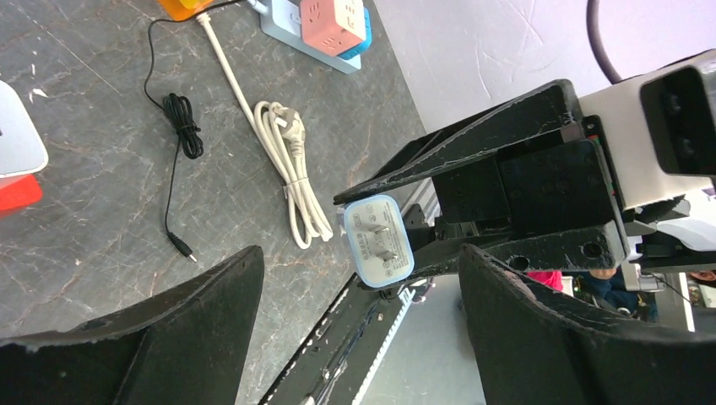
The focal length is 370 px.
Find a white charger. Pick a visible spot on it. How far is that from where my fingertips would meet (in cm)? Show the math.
Where the fingertips would meet: pixel (359, 249), depth ≈ 14.9 cm
White charger: pixel (374, 227), depth ≈ 17.1 cm
Forward = object depth - fingertip depth = 17.1 - 14.9 = 2.2 cm
Right of the fingertips ≈ 0.7 cm
Down from the fingertips ≈ -0.7 cm
Distance = sqrt(forward^2 + right^2 + down^2) = sqrt(2.2^2 + 0.7^2 + (-0.7)^2) = 2.4 cm
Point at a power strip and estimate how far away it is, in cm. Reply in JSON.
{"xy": [282, 18], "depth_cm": 44.4}
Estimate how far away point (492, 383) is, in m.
0.106
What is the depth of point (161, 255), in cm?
31.7
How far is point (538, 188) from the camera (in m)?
0.189
